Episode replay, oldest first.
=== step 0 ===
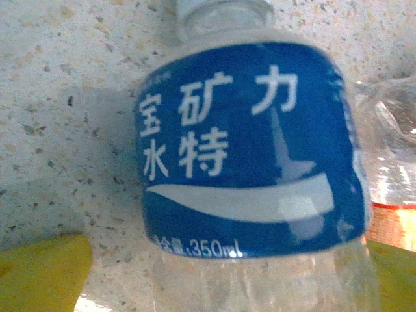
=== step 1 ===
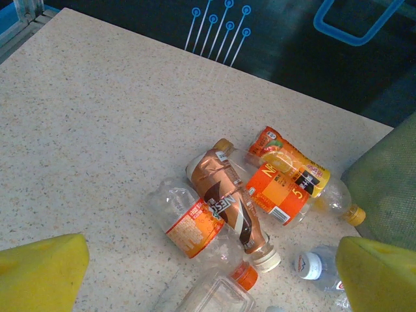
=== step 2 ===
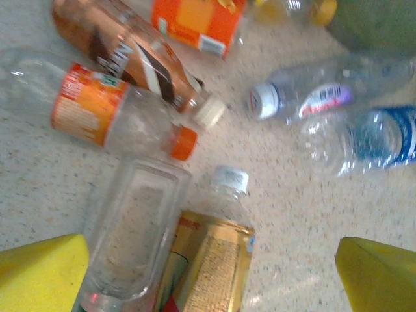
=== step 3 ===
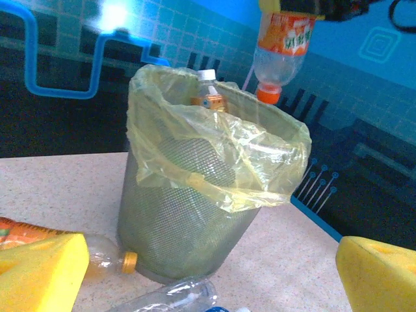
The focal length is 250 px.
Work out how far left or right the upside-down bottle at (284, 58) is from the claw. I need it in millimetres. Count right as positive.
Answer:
82
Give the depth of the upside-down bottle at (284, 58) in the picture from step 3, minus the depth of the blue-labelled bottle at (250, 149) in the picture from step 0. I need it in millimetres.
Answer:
235
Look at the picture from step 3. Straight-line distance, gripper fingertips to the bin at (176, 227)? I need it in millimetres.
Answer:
256
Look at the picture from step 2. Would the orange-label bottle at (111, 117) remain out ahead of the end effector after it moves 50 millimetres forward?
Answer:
Yes
